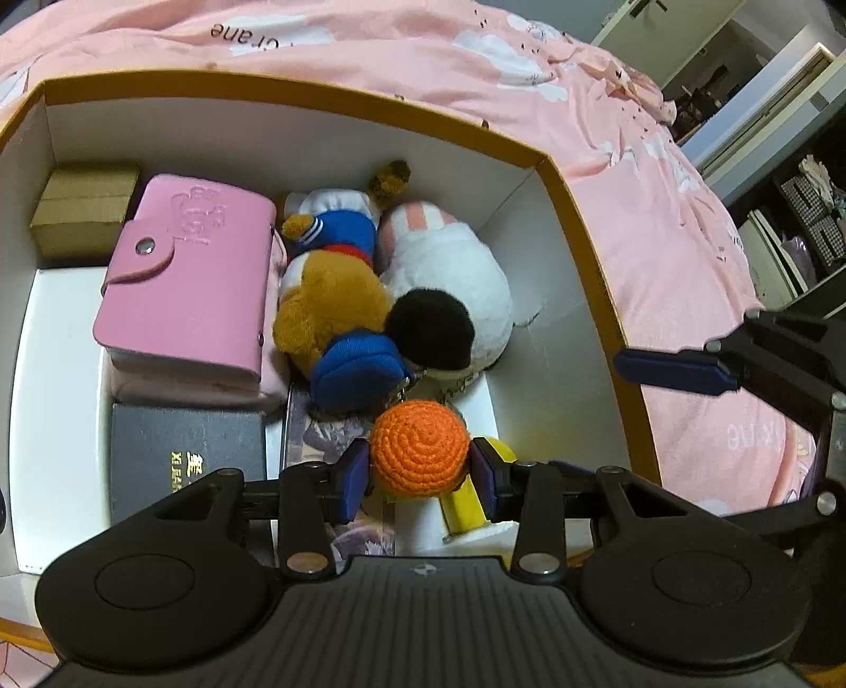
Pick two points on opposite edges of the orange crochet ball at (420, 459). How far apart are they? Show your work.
Actual size ≈ 3.7 cm
Opposite edges: (420, 400), (420, 497)
Size in the image = 497 - 400 = 97 px
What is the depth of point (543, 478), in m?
0.095
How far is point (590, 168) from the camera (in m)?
0.430
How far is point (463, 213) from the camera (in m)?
0.259
